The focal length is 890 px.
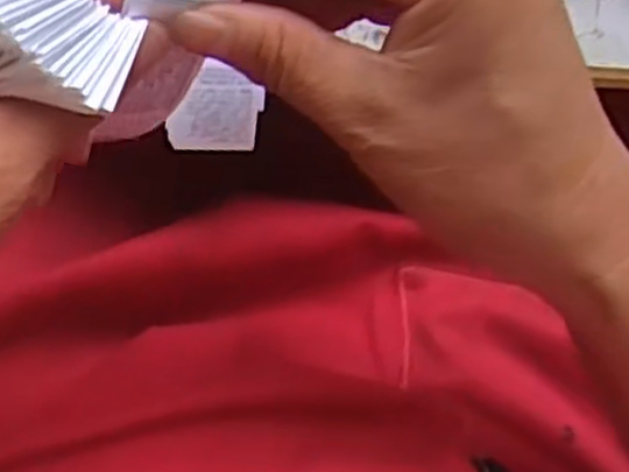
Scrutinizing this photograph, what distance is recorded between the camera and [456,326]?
38.3 cm

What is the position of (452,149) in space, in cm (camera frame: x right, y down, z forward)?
(3.3, -2.1, 22.7)

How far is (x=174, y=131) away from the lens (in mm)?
326

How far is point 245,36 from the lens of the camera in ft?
0.773

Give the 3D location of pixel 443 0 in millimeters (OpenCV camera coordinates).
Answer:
(30, -56, 218)

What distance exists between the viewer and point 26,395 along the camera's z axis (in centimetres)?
32.6

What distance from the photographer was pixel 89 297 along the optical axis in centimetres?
34.2

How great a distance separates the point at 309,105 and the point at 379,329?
0.167 meters

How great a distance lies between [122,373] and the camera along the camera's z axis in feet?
1.096

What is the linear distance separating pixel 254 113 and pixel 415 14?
0.120 metres

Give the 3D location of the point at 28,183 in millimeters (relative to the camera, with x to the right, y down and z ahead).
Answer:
(-74, -13, 222)

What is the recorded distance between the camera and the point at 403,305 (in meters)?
0.389

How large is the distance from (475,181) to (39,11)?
0.116 m

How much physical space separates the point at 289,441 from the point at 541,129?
15.0cm

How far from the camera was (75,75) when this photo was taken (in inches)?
8.42

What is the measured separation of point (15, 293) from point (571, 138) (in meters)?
0.210

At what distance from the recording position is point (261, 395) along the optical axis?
33.0cm
